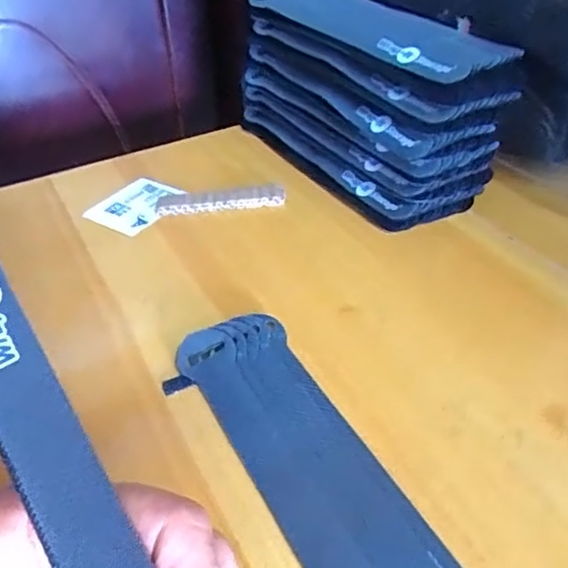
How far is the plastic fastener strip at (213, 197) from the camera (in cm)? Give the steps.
Edge pixels: (155, 205), (285, 194)
Physical span ~ 8.8 cm
Apparent span = sqrt((285 - 155)**2 + (205 - 194)**2) = 130 px
Focal length ~ 580 px
Distance = focal length * physical span / apparent span = 580 * 8.8 / 130 = 39.3 cm
